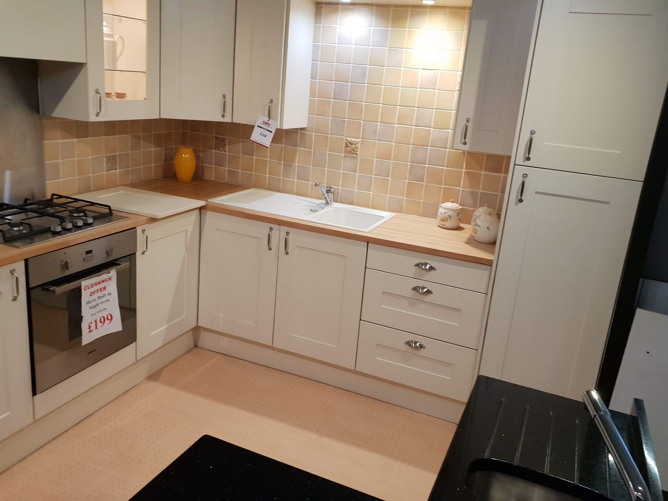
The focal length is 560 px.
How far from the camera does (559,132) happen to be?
227 centimetres

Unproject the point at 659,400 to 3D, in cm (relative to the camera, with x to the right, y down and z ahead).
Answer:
(126, 58, 216)

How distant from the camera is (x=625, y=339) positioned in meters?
2.15

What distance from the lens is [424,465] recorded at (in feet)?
8.17

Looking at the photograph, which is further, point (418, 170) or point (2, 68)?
point (418, 170)

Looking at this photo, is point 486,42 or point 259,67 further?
point 259,67

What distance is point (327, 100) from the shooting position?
3.22 meters

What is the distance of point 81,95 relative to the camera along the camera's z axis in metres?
2.49

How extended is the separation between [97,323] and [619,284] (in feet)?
7.34

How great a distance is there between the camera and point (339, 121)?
323 cm

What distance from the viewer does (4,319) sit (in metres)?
2.05

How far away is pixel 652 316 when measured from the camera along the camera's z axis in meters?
2.07

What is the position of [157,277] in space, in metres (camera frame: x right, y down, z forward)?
(-0.90, 0.14, 2.83)

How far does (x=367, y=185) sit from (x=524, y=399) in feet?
6.69

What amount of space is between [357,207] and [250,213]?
67 centimetres

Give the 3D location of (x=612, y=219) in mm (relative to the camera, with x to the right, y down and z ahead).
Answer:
(1130, -125, 2264)

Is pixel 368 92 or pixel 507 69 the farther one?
pixel 368 92

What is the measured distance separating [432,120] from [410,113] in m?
0.13

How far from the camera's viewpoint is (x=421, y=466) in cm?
248

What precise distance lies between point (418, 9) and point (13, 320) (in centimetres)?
239

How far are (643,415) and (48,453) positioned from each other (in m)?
2.24
